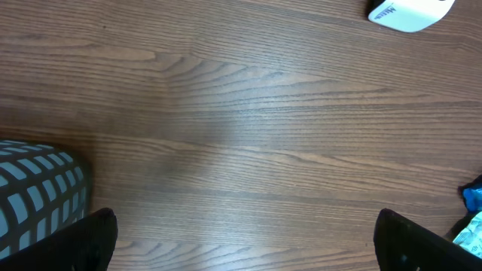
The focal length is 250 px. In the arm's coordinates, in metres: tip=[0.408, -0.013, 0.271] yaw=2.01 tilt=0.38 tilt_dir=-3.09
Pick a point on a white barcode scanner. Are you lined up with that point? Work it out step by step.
White barcode scanner: at (405, 15)
Where the gripper would land: (214, 139)
Error right in the picture: about 0.265 m
Error up in the picture: about 0.180 m
Picture right, in the arm's axes = (cos(yaw), sin(yaw)) = (cos(2.01), sin(2.01)) = (-0.425, 0.905)
Picture up, in the arm's axes = (-sin(yaw), cos(yaw)) = (-0.905, -0.425)
Move = error right * picture right + error up * picture up = 0.265 * (-0.425, 0.905) + 0.180 * (-0.905, -0.425) = (-0.276, 0.163) m
New position = tip + move = (0.408, -0.013) + (-0.276, 0.163) = (0.132, 0.150) m
Distance to move = sqrt((-0.276)^2 + 0.163^2) = 0.321 m
Lined up (within 0.02 m)? 0.321 >= 0.02, so no
